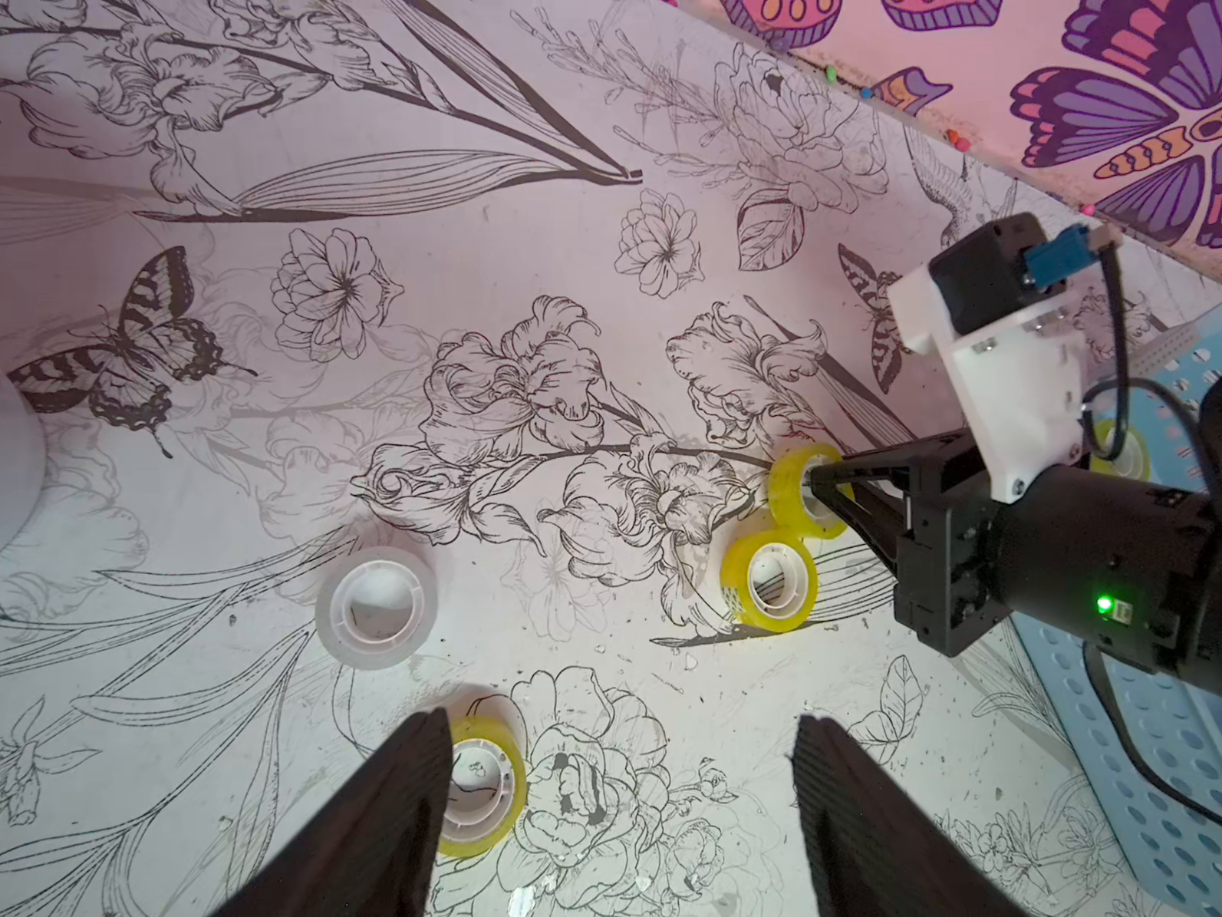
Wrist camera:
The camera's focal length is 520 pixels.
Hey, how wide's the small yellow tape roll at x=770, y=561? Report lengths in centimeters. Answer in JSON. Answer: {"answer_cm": 5.1}
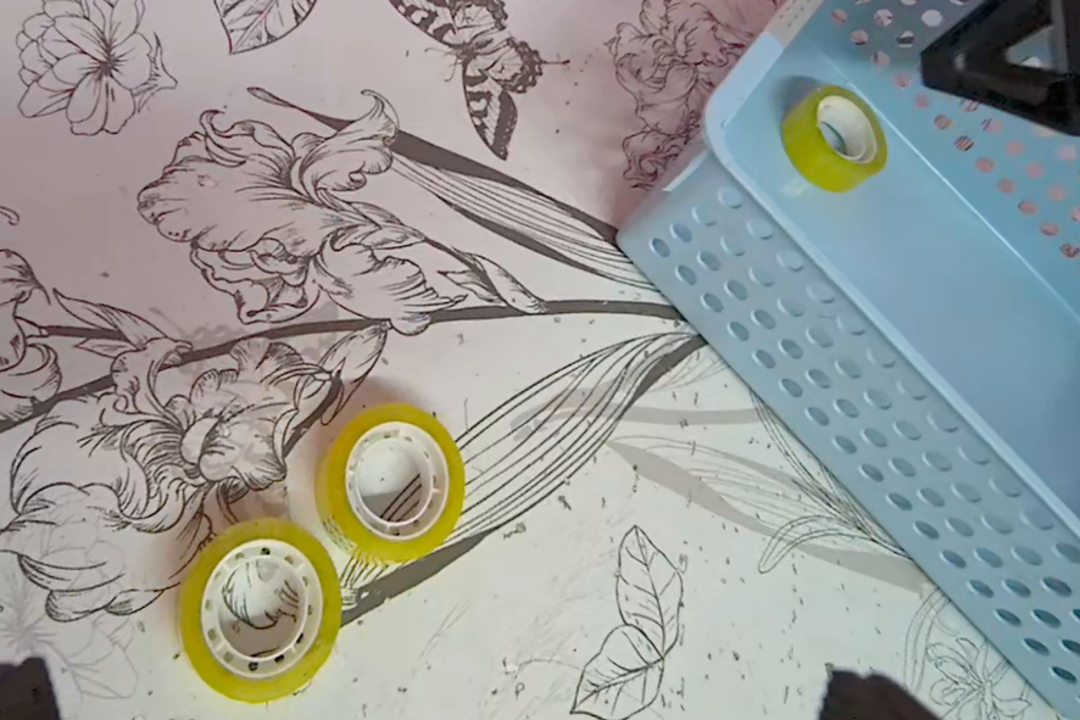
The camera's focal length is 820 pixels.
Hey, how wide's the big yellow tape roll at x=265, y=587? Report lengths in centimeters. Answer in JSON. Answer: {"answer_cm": 4.6}
